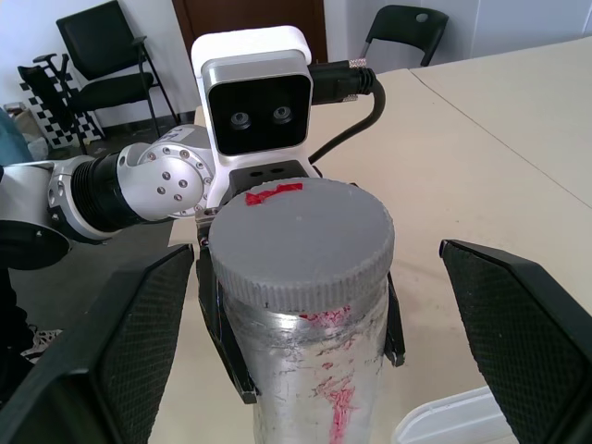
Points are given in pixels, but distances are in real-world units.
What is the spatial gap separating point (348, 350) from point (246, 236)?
1.47 inches

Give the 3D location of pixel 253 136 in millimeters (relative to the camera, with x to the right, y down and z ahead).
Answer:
(-15, -37, 159)

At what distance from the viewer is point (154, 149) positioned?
241mm

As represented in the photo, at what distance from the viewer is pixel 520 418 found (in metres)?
0.069

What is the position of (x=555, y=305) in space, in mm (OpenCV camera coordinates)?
(48, 15, 64)

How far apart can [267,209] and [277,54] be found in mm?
75

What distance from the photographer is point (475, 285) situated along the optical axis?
85mm

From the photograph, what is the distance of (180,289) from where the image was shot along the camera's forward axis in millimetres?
88

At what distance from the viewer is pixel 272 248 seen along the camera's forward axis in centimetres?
8.1

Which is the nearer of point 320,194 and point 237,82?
point 320,194

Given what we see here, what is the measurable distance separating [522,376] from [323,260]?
44mm

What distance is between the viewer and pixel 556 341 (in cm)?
6.0

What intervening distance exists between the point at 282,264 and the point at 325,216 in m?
0.019

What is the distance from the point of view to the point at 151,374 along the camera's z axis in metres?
0.072

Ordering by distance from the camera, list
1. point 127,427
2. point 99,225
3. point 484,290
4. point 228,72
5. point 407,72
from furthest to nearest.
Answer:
point 407,72 > point 99,225 > point 228,72 > point 484,290 > point 127,427

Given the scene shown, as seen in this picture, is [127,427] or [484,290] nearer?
[127,427]

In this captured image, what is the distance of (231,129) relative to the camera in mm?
154

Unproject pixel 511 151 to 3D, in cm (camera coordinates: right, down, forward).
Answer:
(26.3, -8.2, 42.3)

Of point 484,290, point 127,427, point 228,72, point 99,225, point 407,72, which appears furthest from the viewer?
point 407,72

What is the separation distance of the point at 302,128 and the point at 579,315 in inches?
4.87

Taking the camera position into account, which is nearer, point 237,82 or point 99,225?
point 237,82

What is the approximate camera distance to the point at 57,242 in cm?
26.7

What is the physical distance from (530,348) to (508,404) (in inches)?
0.61
